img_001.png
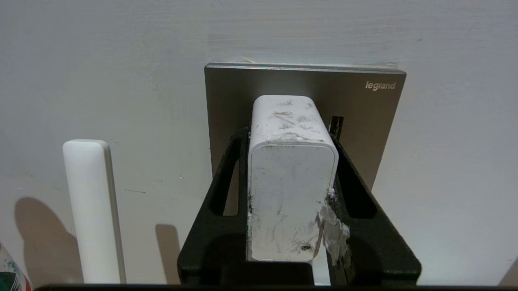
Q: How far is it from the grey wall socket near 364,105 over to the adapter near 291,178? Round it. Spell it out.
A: six centimetres
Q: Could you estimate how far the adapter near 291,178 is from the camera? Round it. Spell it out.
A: nine centimetres
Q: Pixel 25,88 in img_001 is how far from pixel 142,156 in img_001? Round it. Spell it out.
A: seven centimetres
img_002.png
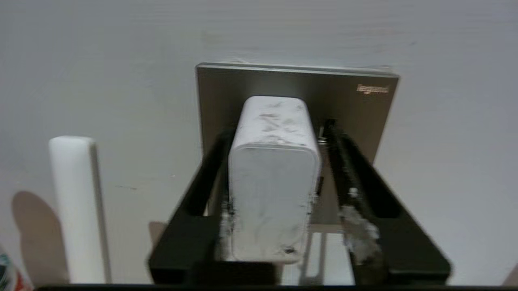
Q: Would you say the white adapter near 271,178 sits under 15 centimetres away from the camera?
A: yes
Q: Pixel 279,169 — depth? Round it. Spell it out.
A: nine centimetres
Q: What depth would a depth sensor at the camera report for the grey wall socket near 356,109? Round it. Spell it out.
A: twelve centimetres
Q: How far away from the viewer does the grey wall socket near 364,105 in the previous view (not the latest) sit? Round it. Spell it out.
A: twelve centimetres
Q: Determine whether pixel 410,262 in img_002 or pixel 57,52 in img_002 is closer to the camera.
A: pixel 410,262 in img_002
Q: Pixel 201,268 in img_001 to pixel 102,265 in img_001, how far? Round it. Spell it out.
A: six centimetres
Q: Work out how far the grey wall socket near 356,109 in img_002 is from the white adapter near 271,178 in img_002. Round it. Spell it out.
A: six centimetres
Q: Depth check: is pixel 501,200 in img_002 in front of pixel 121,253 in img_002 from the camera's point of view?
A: yes
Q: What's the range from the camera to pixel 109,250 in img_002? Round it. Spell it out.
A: nineteen centimetres
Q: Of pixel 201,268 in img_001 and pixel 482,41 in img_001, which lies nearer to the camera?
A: pixel 201,268 in img_001
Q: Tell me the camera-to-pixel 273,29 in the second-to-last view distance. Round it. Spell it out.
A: twelve centimetres
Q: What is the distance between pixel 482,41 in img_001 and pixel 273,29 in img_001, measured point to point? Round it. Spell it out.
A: ten centimetres
